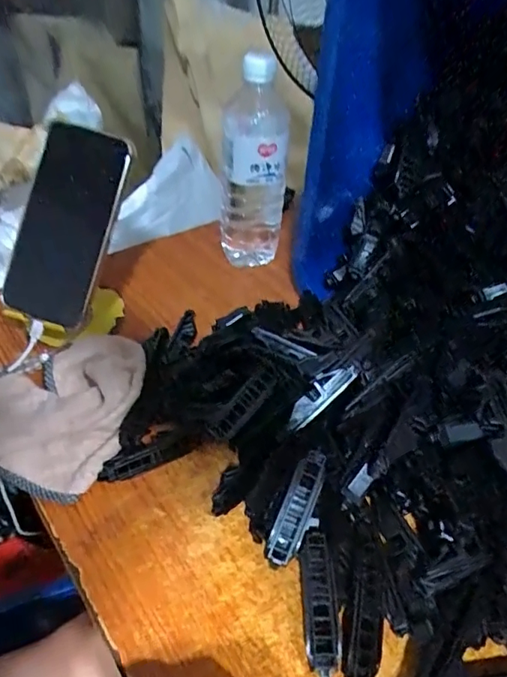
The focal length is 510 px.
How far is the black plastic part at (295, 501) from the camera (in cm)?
34.1
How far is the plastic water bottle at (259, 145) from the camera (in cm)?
56.1
